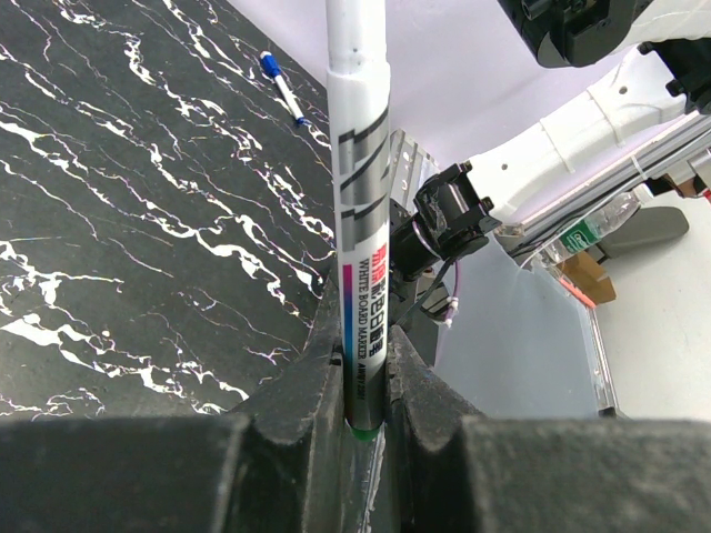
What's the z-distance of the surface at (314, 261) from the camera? About 504 mm.
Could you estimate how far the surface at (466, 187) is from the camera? About 498 mm.
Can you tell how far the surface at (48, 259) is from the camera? About 329 mm.
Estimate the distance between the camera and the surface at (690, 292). About 2409 mm.
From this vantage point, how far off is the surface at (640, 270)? About 2695 mm.
